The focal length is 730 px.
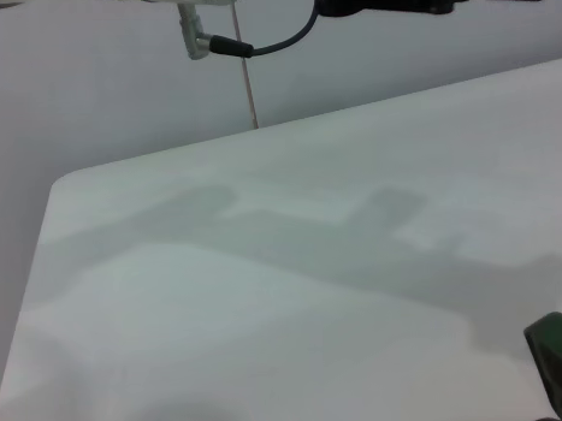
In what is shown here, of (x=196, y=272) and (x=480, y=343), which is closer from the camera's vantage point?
(x=480, y=343)

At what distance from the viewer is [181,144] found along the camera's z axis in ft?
2.409

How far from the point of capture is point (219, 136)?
0.737 m

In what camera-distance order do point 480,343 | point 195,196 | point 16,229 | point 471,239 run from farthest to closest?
1. point 16,229
2. point 195,196
3. point 471,239
4. point 480,343

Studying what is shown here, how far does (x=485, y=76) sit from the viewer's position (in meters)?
0.749

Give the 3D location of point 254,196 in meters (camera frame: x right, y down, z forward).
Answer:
(-0.023, -0.012, 0.622)

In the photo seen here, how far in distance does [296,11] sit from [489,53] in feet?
0.688

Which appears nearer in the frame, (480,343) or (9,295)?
(480,343)

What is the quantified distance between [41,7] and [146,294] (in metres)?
0.294

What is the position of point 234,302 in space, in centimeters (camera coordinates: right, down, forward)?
(-3.2, 6.4, 50.0)

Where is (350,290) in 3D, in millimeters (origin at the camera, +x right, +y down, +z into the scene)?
(47, 54, 493)

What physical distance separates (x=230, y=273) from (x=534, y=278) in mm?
207

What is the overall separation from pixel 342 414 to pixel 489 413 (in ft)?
0.251

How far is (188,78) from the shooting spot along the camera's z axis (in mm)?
702

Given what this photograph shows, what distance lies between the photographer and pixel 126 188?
0.666 metres

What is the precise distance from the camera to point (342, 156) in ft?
2.157

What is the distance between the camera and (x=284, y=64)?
2.339 feet

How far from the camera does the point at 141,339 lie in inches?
18.80

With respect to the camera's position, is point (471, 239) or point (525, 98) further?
point (525, 98)

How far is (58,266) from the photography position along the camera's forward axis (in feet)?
1.867

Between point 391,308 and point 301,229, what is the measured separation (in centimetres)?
12.2

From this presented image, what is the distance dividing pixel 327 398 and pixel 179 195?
286mm

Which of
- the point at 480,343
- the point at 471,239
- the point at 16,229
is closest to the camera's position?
the point at 480,343
